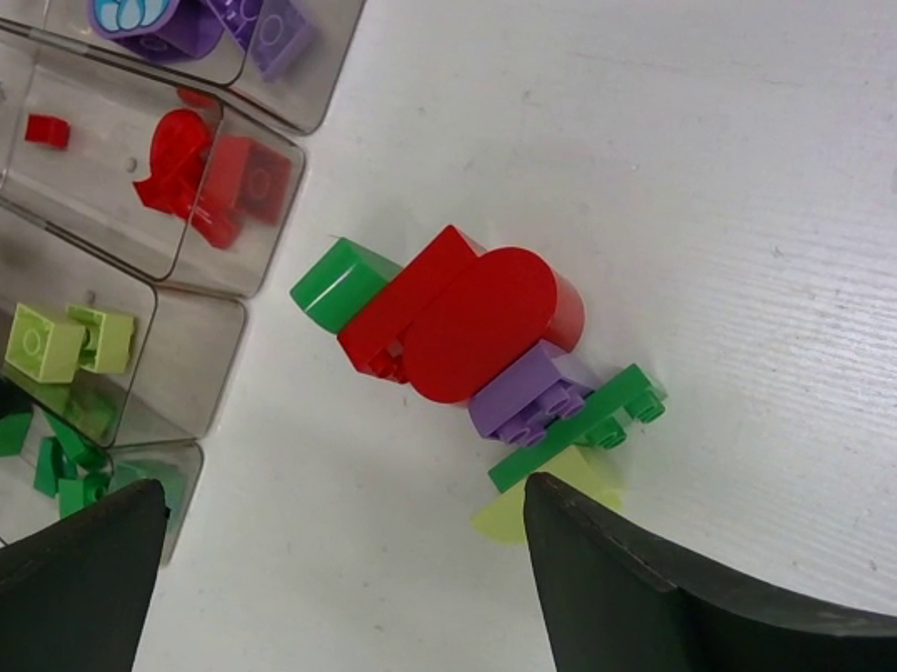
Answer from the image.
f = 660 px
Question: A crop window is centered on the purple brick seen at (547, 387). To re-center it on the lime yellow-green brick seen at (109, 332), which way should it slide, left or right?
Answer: Left

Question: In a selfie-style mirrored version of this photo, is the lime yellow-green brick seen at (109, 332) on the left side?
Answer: No

